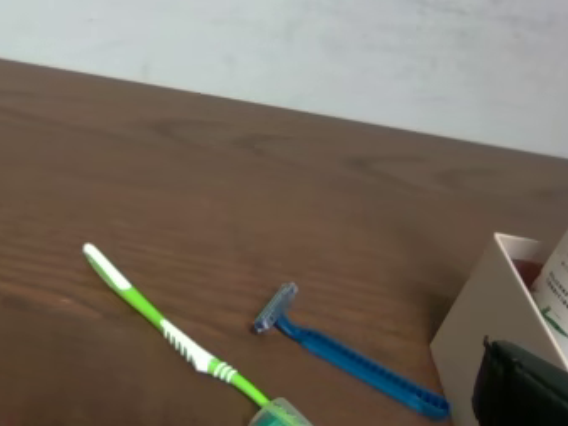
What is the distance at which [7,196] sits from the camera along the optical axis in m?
0.380

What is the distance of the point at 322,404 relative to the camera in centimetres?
30.7

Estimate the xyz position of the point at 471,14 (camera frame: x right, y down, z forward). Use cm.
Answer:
(19.0, -20.6, 58.3)

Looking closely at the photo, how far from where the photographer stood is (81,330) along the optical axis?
0.302m

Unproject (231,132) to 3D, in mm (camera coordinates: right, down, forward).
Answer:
(-54, -82, 546)

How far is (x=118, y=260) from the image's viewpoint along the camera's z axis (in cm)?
35.6

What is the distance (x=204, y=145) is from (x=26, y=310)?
0.834ft

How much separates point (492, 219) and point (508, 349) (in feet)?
1.507

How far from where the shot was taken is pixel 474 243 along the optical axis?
1.593 ft

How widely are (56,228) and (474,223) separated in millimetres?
358

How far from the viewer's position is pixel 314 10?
22.26 inches

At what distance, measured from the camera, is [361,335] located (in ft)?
1.182

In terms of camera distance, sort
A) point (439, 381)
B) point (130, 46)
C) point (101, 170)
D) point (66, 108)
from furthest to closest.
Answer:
point (130, 46) → point (66, 108) → point (101, 170) → point (439, 381)

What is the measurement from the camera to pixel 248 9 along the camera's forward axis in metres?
0.558

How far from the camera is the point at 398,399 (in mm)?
323

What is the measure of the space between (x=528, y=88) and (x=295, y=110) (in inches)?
10.02

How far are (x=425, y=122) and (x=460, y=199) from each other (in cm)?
13.7

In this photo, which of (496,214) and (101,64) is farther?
(101,64)

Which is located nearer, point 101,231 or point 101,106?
point 101,231

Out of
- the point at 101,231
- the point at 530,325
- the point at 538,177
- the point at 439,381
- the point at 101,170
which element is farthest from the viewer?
the point at 538,177

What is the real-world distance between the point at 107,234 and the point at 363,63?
35.7 centimetres

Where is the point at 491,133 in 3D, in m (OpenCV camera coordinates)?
(0.235, -0.093, 0.665)

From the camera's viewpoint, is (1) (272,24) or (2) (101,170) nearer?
(2) (101,170)
